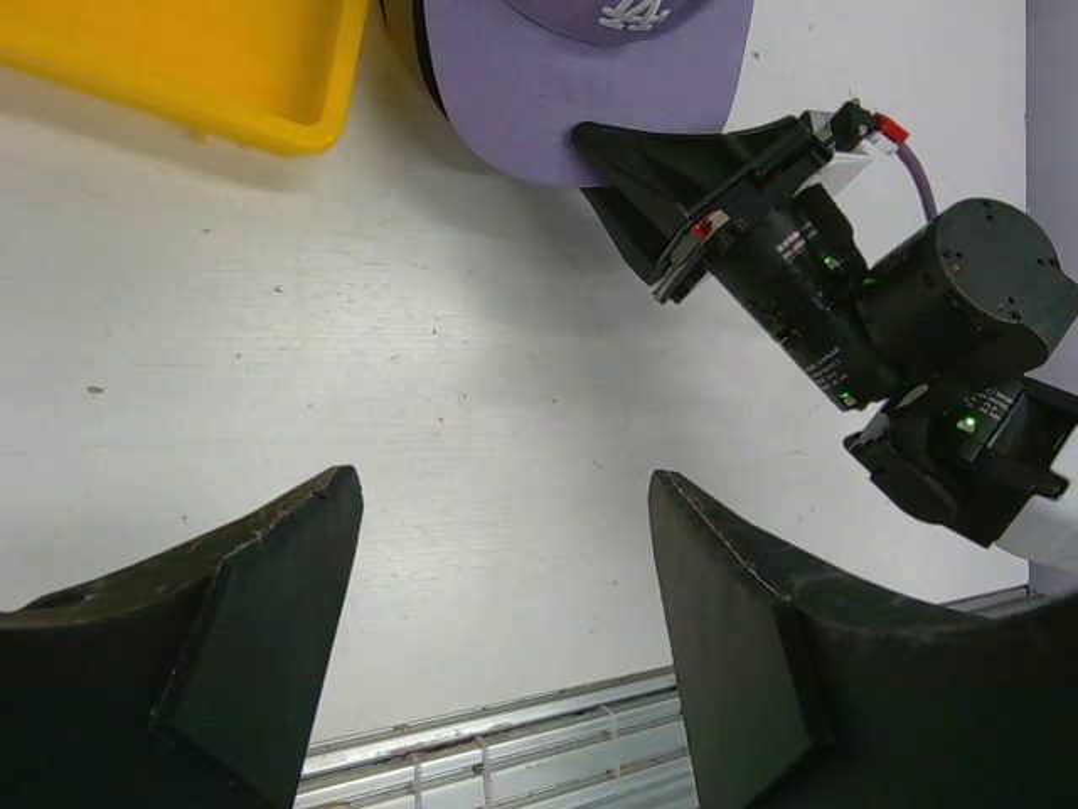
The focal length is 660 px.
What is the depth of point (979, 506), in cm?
31.8
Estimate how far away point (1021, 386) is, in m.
0.310
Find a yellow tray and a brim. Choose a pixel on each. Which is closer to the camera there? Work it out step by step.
Yellow tray: pixel (248, 71), depth ≈ 36.8 cm
Brim: pixel (517, 83), depth ≈ 33.0 cm
Compare the depths: 33.0 < 36.8
Closer to the camera: brim
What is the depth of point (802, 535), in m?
0.560
